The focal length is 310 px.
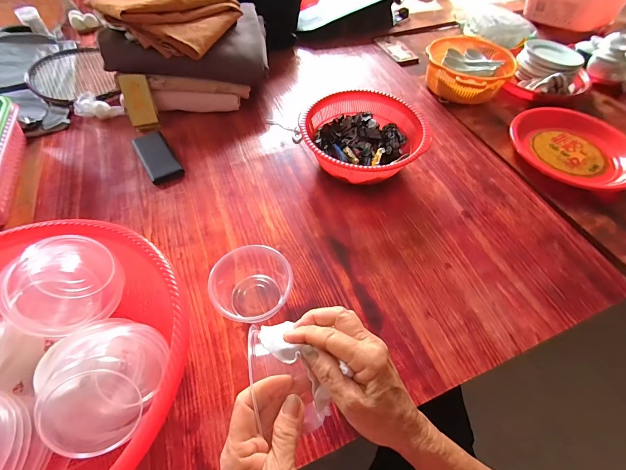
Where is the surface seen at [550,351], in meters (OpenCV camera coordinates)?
(0.944, 0.463, 1.225)

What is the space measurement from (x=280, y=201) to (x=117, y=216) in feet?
0.986

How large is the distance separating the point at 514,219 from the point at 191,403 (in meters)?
0.612

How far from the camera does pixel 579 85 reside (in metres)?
0.810

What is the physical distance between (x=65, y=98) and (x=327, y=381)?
917 millimetres

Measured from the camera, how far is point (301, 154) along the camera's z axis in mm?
661

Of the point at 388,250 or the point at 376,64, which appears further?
the point at 376,64

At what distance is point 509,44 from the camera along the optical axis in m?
0.976

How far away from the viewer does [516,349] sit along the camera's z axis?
0.445 meters

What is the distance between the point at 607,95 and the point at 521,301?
71.3 cm

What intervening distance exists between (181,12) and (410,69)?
1.945 feet

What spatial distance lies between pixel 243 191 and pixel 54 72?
0.654 metres

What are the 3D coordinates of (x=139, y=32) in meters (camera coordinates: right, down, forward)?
(-0.350, -0.409, 0.624)

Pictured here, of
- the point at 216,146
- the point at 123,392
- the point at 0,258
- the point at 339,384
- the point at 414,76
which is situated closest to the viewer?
the point at 339,384

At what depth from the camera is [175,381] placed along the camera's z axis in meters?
0.308

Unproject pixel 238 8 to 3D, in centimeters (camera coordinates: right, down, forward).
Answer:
(-17.0, -51.4, 70.3)

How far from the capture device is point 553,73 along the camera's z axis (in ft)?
2.469

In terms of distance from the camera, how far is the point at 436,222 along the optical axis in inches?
22.52

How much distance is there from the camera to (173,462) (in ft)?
1.191

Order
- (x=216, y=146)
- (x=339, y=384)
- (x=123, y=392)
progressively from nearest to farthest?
(x=339, y=384) < (x=123, y=392) < (x=216, y=146)

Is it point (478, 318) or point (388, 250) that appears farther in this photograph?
point (388, 250)

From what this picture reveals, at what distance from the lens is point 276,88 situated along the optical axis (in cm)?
82.1

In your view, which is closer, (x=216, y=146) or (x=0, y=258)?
(x=0, y=258)
